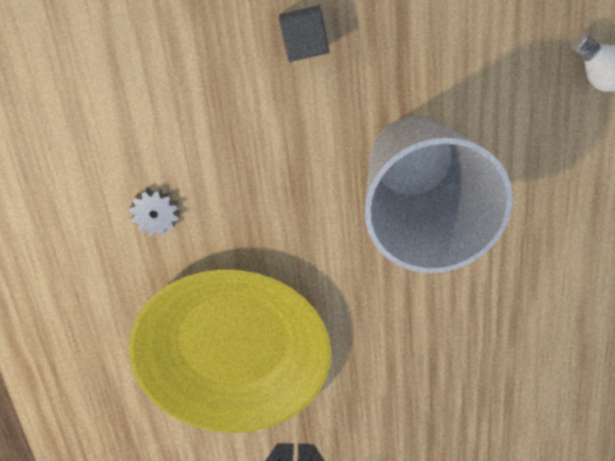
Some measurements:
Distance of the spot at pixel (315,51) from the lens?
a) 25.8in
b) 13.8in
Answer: b
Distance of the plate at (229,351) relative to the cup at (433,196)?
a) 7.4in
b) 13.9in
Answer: a
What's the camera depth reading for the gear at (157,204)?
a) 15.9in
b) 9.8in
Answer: a
